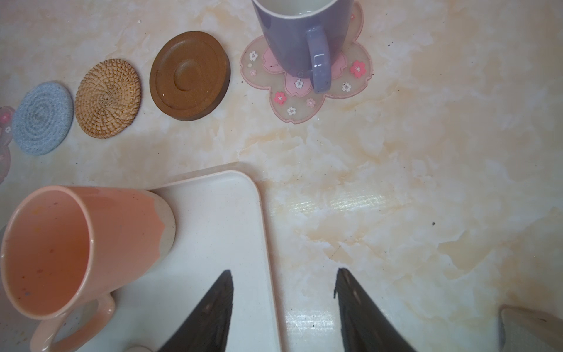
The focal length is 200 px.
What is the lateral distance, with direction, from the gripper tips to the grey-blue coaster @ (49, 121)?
342 millimeters to the left

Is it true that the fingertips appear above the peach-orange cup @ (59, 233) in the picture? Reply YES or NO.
NO

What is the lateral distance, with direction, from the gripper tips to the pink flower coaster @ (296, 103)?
14 millimeters to the right

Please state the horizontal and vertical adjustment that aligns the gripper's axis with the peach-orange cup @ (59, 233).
209 millimeters to the left, then 44 millimeters down

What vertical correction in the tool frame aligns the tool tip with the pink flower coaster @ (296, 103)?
51 millimeters up

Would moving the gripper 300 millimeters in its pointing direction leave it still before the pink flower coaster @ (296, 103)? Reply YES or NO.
NO

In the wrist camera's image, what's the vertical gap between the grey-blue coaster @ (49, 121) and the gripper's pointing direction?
19 millimeters up

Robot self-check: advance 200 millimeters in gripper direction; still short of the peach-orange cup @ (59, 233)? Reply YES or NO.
NO

